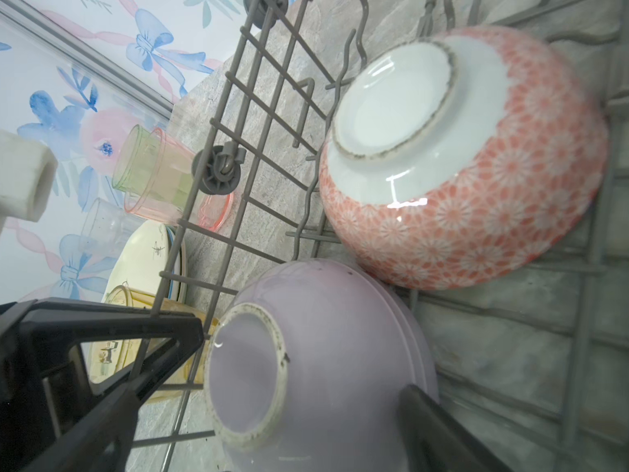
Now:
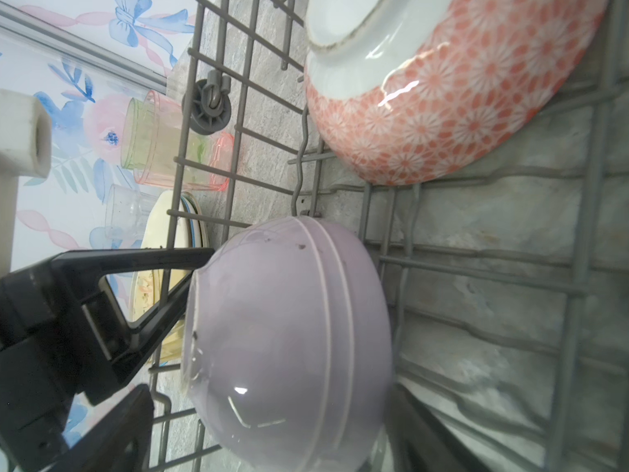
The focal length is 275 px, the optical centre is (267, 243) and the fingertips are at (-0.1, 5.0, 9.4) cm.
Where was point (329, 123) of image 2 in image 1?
[341, 216]
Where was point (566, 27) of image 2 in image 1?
[569, 196]
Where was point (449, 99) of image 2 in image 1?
[464, 233]
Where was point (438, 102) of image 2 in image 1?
[453, 233]
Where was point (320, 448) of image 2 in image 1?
out of view
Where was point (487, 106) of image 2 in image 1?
[495, 246]
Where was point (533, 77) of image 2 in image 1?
[537, 230]
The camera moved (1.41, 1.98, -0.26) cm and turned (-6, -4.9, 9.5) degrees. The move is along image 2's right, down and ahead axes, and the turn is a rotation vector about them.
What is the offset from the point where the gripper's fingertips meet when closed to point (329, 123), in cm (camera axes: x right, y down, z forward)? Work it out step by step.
Match in image 1: (341, 216)
Lens distortion: small, but non-square pixels can throw off triangulation
Estimated depth ≈ 12.1 cm
Right of the camera ≈ 2.7 cm
Down from the camera ≈ -5.0 cm
From the fingertips = (right, down, depth) - fingertips = (2.7, -5.0, 12.1) - (-0.1, 5.0, 9.4) = (2.8, -10.0, 2.7) cm
Is that point where the fingertips would close? no
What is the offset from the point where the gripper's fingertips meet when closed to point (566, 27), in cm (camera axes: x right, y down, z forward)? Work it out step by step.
Match in image 1: (569, 196)
Lens distortion: small, but non-square pixels can throw off triangulation
Estimated depth ≈ 8.2 cm
Right of the camera ≈ 9.0 cm
Down from the camera ≈ -6.0 cm
From the fingertips = (right, down, depth) - fingertips = (9.0, -6.0, 8.2) - (-0.1, 5.0, 9.4) = (9.1, -11.0, -1.2) cm
Is that point where the fingertips would close? no
